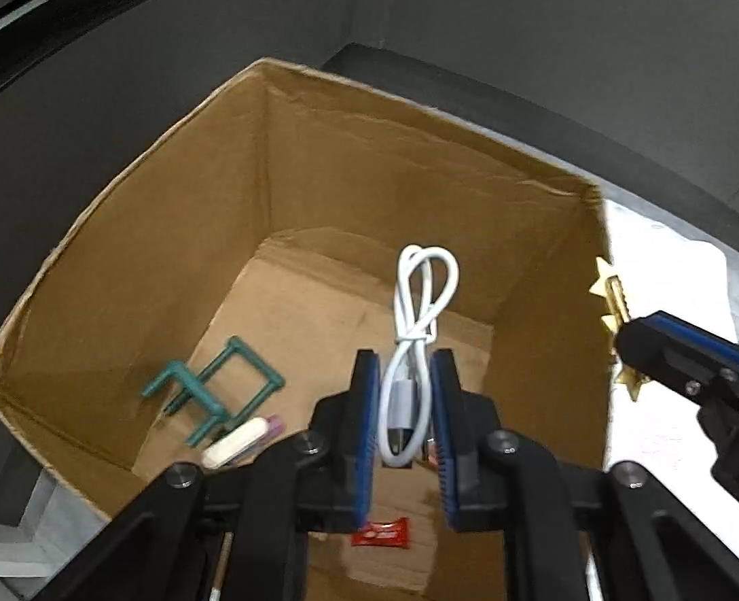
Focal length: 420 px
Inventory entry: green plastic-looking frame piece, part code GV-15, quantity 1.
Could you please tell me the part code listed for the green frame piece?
The part code listed for the green frame piece is GV-15.

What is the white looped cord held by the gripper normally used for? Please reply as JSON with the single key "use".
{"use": "connecting electronic devices for charging or data transfer"}

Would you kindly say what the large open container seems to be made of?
It seems to be made of brown corrugated cardboard.

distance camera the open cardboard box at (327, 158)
329 mm

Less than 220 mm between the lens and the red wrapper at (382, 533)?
no

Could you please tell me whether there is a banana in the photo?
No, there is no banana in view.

